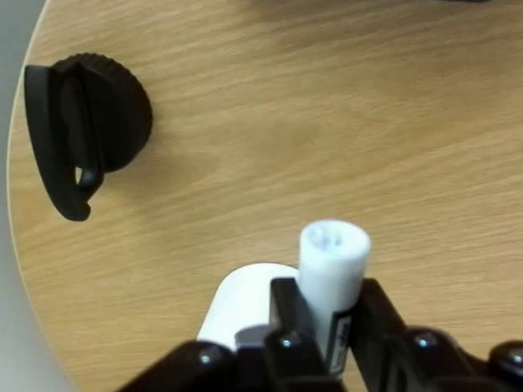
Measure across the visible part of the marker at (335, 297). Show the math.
Actual size ≈ 1.5 cm
Edge pixels: (299, 290), (355, 302)
Apparent size = √((355 − 299)² + (302 − 290)²) = 57 px
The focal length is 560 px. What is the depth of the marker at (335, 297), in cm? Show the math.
Depth = focal length × actual size / apparent size = 560 × 1.5 / 57 = 14.7 cm
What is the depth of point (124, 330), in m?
0.47
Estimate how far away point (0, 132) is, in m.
0.59
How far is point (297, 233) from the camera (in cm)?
36.1
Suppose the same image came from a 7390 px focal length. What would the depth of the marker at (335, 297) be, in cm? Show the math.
Depth = focal length × actual size / apparent size = 7390 × 1.5 / 57 = 194.5 cm
